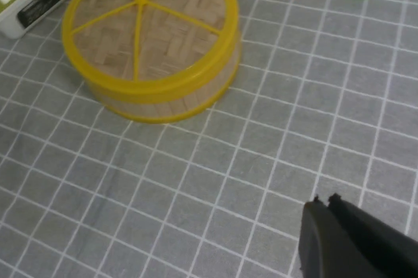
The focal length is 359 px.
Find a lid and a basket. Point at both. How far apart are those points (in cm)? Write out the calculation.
Lid: pixel (146, 36), depth ≈ 44.4 cm
Basket: pixel (170, 104), depth ≈ 43.7 cm
Gap in the image plane ≈ 8.9 cm
Depth gap = 44.4 − 43.7 = 0.7 cm
Total distance = √(gap in the image plane² + depth gap²) = √(8.9² + 0.7²) = 8.9 cm
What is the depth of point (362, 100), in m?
0.448
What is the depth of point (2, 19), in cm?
53.4
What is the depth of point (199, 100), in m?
0.451
